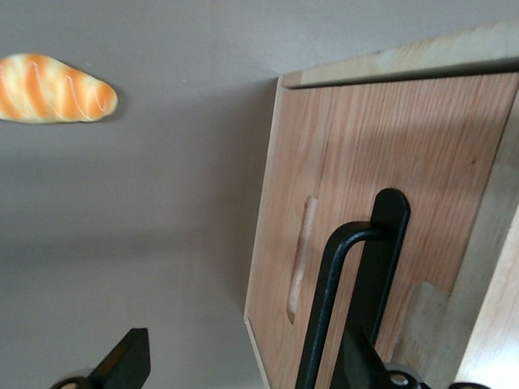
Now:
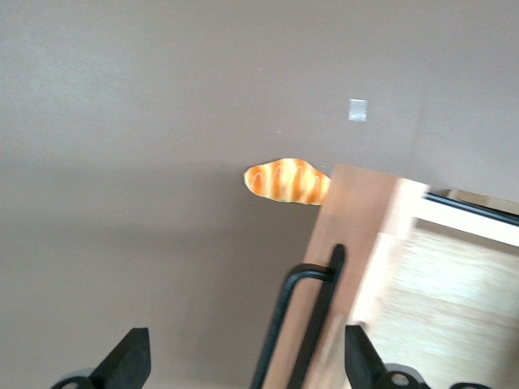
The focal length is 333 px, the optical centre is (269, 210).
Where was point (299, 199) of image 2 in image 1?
[53, 115]
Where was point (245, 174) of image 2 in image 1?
out of view
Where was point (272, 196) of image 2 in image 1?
[6, 114]
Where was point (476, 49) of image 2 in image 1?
out of view
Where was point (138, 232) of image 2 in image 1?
out of view
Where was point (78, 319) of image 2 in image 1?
out of view
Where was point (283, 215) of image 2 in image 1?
[52, 144]
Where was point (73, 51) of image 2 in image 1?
out of view
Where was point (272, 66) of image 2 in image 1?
out of view
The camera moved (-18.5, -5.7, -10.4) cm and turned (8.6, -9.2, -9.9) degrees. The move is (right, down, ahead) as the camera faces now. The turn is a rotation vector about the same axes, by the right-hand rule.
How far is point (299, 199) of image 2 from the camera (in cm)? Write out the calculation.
In image 1: (53, 115)
Lens distortion: small
Without the rotation = (53, 115) rotated by (-8.6, 9.2, 9.9) degrees = (141, 145)
Disparity in x = 141 − 299 = -158 px
Pixels from centre = 141 − 269 = -128 px
Depth = (focal length × move right − pixels from centre × move ahead) ÷ disparity = (333 × (-18.5) − (-128) × (-10.4)) ÷ (-158) = (-6160.5 − 1331.2) ÷ (-158) = -7491.7 ÷ (-158) = 47.4 cm
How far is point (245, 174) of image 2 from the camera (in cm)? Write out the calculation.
In image 1: out of view, so can't triangulate
Estimated depth ≈ 46.3 cm
